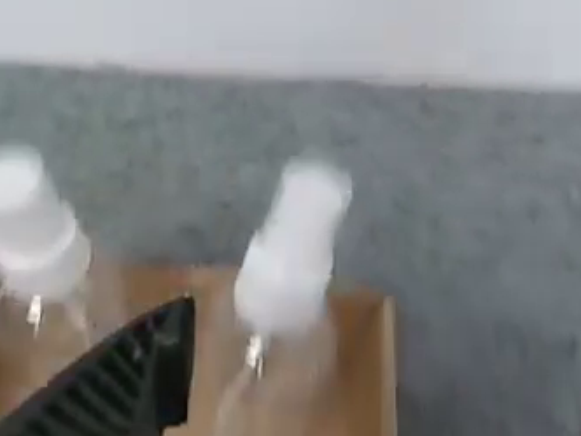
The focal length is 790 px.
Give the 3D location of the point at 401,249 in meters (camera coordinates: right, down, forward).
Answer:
(0.060, 0.017, 0.428)

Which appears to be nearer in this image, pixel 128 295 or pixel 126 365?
pixel 126 365

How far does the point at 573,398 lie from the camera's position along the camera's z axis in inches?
15.49

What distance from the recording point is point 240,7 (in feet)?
1.556

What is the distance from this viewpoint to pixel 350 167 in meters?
0.456

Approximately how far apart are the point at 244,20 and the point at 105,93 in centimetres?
10.0

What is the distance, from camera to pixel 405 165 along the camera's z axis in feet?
1.514

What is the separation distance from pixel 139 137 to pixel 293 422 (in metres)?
0.201

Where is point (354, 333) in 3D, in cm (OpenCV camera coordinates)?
(2.9, 5.3, 36.8)

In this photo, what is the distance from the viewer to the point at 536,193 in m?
0.462

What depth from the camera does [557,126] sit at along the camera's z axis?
492 millimetres

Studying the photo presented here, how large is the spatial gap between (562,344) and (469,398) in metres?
0.060

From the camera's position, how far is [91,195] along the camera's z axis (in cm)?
44.7

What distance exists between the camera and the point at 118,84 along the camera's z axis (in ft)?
1.650

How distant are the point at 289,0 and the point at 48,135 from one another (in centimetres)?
16.7

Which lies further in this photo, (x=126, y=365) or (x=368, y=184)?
(x=368, y=184)

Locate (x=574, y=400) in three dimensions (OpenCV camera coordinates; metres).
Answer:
(0.138, 0.088, 0.393)

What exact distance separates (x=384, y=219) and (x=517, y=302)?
8.2cm

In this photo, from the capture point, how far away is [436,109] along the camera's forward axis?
49.3 cm

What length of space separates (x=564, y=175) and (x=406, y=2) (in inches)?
5.52
